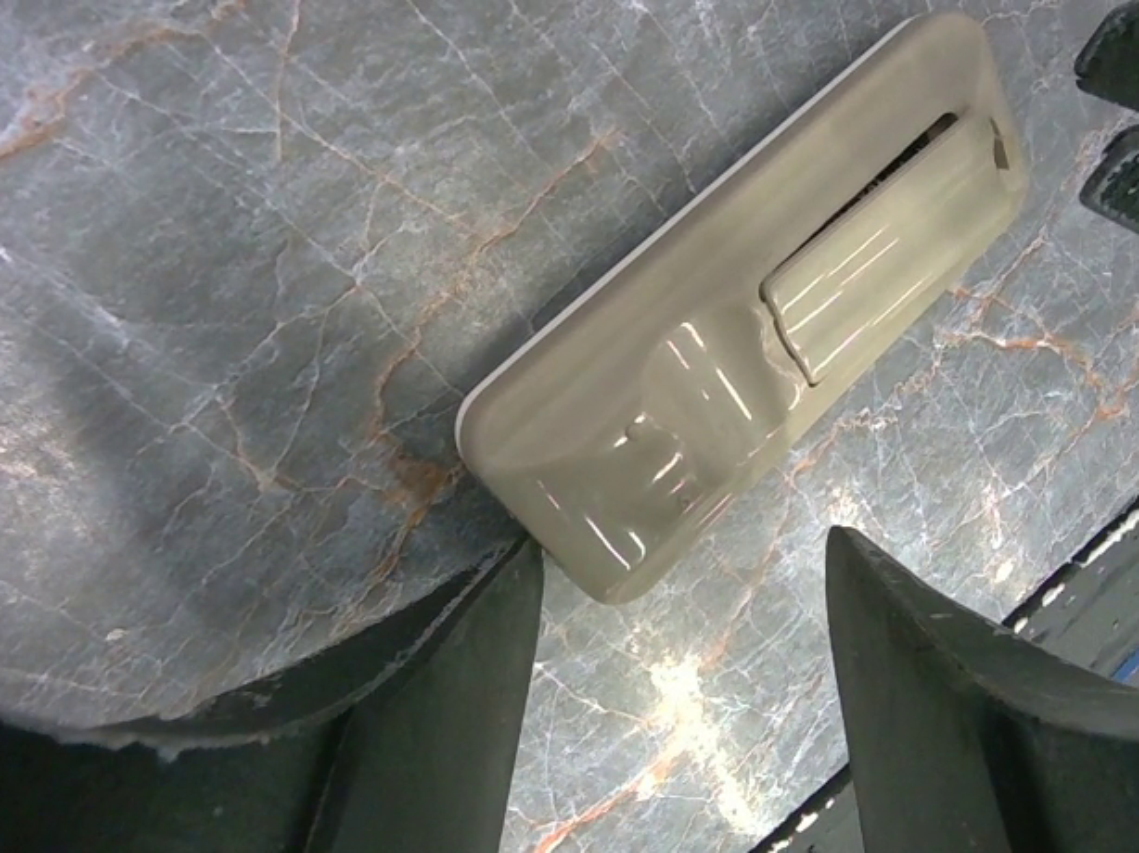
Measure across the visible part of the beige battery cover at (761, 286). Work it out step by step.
Real size: about 4.6 cm
Edge pixels: (686, 205), (850, 382)
Size in pixels = sqrt((850 - 686)^2 + (382 - 205)^2) = 241 px
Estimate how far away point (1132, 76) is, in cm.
14.3
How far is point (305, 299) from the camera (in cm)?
12.2
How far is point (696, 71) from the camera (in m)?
0.147
